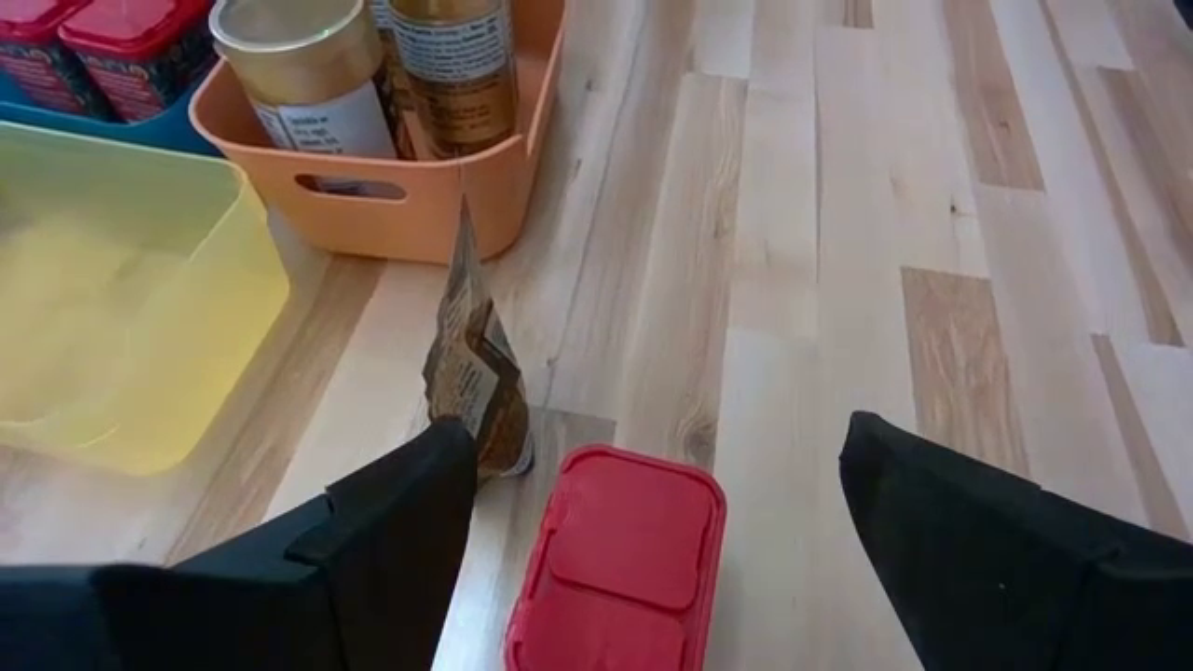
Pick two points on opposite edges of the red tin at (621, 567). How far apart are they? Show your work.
Actual span ≈ 4.8 cm
Opposite edges: (531, 554), (714, 582)
Span in the image = √((714 − 531)² + (582 − 554)²) = 185 px
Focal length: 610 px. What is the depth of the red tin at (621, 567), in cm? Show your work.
Depth = focal length × actual span ÷ span in the image = 610 × 4.8 ÷ 185 = 15.8 cm
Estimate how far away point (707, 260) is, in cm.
31.9
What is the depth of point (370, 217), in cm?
27.6
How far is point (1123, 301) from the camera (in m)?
0.308
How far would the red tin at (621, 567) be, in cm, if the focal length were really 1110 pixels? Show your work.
Depth = focal length × actual span ÷ span in the image = 1110 × 4.8 ÷ 185 = 28.8 cm
